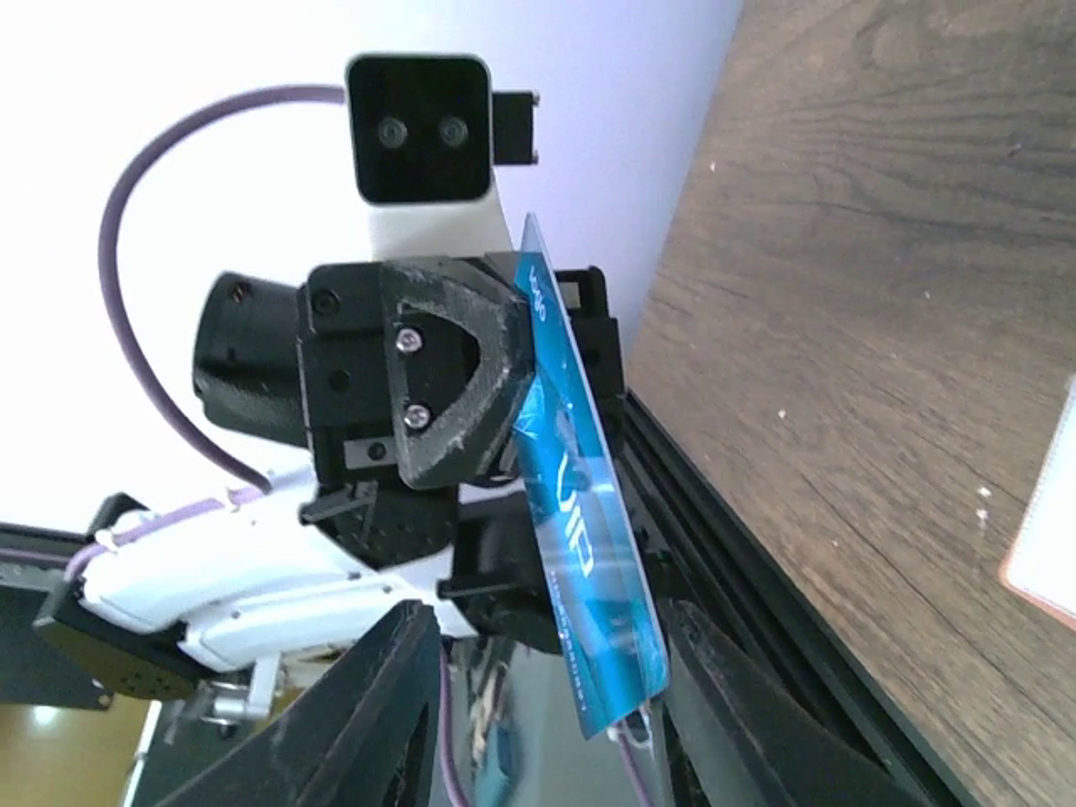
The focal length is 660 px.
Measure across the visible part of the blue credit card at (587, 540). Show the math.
True span ≈ 8.6 cm
Edge pixels: (520, 261), (629, 713)
Span in the image = √((629 - 520)² + (713 - 261)²) = 465 px
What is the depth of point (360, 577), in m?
0.39
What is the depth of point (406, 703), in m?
0.08
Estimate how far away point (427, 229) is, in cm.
20.4
